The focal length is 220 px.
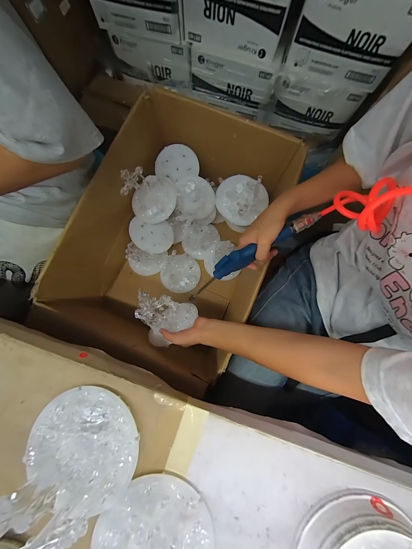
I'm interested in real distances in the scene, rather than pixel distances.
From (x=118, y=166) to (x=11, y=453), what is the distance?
0.59 m

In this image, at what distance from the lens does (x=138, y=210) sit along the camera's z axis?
0.62 m

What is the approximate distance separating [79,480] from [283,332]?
0.30 m

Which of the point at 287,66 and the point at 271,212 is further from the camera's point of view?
the point at 287,66

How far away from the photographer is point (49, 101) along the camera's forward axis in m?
0.28

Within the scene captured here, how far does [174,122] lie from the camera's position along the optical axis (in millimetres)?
568

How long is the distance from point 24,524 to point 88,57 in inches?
63.58

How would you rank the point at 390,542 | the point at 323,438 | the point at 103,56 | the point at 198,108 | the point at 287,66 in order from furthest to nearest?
the point at 103,56
the point at 287,66
the point at 198,108
the point at 323,438
the point at 390,542

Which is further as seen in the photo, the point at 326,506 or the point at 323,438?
the point at 323,438

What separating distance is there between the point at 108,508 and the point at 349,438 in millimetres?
649

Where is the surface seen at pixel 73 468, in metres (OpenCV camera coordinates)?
(-0.143, 0.210, 0.232)

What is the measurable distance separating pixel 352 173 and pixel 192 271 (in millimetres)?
493

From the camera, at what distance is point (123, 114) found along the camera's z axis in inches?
43.26

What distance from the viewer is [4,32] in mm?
227

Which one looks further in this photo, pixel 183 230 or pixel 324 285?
pixel 183 230

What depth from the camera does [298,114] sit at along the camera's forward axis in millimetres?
1016

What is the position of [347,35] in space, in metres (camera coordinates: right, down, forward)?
(0.474, -0.800, 0.719)

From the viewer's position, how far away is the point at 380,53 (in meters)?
0.75

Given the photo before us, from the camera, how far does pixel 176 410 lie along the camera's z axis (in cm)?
27.3

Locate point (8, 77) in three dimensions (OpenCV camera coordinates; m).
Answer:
(-0.219, -0.218, 0.238)

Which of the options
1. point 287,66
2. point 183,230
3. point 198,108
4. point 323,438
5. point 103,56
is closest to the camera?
point 323,438

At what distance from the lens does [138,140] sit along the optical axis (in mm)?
588

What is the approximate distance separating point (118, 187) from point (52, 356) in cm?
45.8
